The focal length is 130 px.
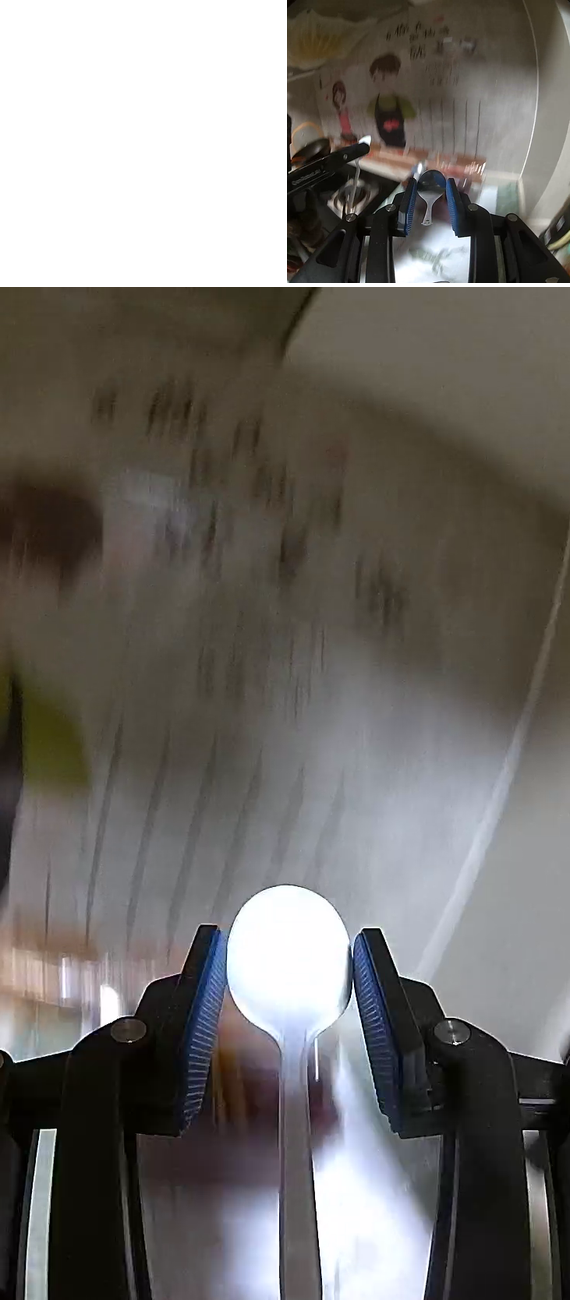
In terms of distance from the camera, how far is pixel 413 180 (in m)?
0.11

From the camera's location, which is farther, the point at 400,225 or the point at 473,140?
the point at 473,140

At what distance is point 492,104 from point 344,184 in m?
0.65

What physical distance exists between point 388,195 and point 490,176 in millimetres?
392

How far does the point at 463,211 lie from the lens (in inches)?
2.86

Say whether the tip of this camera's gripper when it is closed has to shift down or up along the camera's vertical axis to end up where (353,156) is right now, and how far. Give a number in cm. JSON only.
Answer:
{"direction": "up", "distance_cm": 2.4}

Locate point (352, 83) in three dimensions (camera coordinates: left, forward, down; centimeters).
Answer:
(37.9, 55.3, -29.5)

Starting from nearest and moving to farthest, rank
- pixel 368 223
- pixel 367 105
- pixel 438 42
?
pixel 368 223, pixel 438 42, pixel 367 105

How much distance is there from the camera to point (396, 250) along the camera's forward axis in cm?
27.0

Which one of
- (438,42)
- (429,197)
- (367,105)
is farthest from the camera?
(367,105)

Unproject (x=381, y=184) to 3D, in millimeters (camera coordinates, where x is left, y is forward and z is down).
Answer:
(200, 525, 181)

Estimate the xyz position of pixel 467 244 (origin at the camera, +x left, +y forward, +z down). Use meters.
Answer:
(-0.105, 0.273, 0.278)

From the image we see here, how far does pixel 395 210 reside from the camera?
0.245ft

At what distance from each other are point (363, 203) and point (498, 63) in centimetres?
64.9

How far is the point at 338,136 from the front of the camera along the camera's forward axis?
0.81m

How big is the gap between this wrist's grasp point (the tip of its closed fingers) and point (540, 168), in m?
0.30

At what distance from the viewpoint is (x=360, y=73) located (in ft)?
1.67

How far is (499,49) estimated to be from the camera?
276 mm

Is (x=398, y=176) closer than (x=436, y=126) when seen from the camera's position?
No

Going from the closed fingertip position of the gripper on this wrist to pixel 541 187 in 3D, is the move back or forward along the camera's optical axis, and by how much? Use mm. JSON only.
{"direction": "forward", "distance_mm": 87}

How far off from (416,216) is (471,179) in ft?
0.82

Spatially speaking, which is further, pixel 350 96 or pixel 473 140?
pixel 350 96

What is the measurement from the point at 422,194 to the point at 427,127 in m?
0.38

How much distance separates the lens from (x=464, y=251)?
0.839 ft

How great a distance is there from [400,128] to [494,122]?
1.187ft

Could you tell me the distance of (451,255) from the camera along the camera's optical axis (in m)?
0.25

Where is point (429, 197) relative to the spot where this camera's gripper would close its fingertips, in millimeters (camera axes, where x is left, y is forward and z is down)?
(3, -1, 13)
